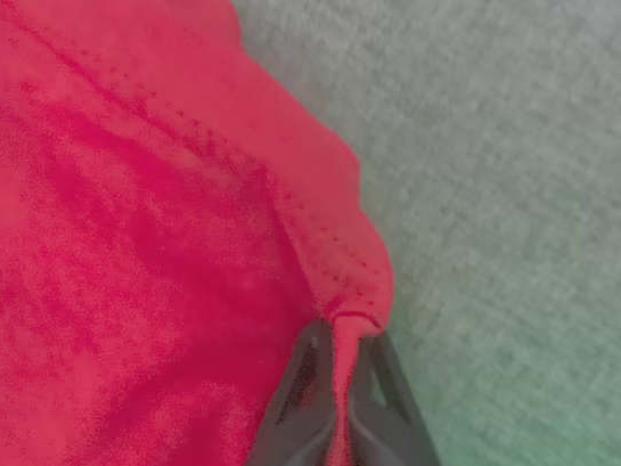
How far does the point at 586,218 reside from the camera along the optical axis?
0.100 m

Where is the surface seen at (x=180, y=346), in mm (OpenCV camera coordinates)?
(-24, 21, 104)

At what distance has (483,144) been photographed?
101 mm

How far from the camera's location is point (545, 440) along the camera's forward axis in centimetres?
10.1

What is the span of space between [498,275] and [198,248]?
0.176 feet

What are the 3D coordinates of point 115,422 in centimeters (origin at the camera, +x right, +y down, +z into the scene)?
(-3.6, 3.5, 10.5)

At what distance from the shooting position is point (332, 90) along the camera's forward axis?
0.102 meters

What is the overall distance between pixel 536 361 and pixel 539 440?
14 mm

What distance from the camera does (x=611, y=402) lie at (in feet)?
0.328

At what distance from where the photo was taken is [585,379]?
100mm

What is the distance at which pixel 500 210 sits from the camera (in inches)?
3.96

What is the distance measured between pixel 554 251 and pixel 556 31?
0.130 feet

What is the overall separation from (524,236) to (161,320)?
2.66 inches

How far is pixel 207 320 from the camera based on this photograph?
103mm

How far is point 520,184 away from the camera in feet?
0.329

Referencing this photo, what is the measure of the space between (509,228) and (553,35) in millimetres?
36

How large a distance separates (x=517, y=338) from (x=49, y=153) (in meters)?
0.091

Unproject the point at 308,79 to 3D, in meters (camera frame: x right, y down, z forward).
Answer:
(0.000, -0.028, 0.102)
